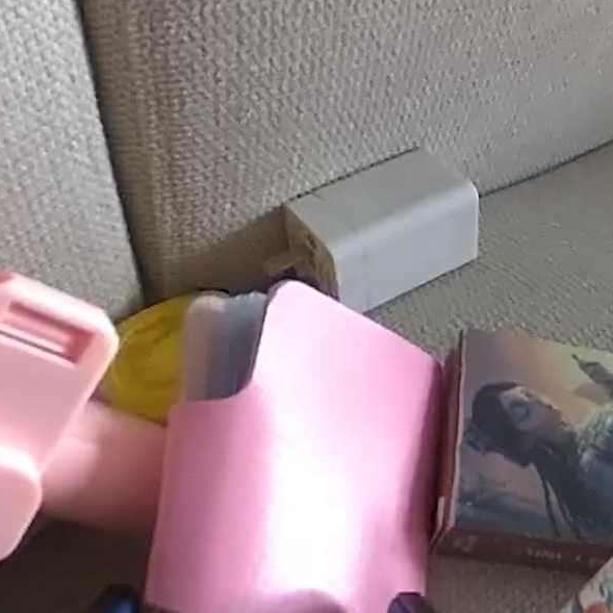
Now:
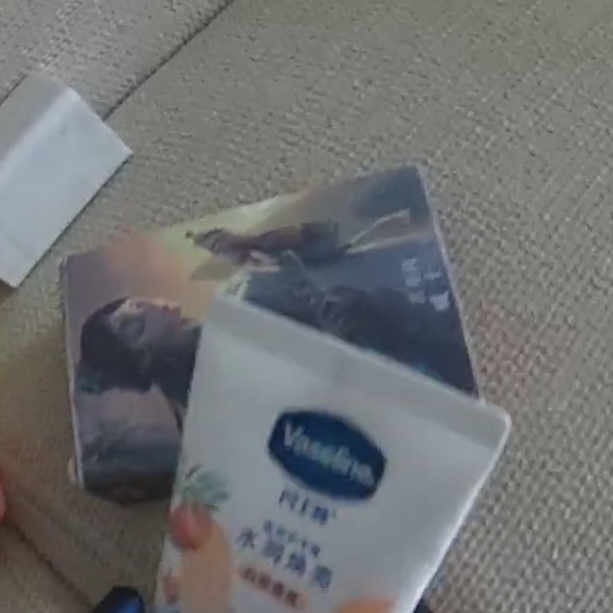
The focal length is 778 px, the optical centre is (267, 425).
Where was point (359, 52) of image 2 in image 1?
out of view
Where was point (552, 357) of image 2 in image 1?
out of view
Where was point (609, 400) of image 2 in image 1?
out of view
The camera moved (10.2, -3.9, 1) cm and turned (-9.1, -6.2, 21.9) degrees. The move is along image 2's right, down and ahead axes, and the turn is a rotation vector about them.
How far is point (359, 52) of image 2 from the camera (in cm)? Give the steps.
In image 1: out of view, so can't triangulate
Depth by eye ≈ 20.7 cm
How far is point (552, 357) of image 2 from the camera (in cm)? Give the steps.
In image 1: out of view, so can't triangulate
Depth by eye ≈ 17.1 cm
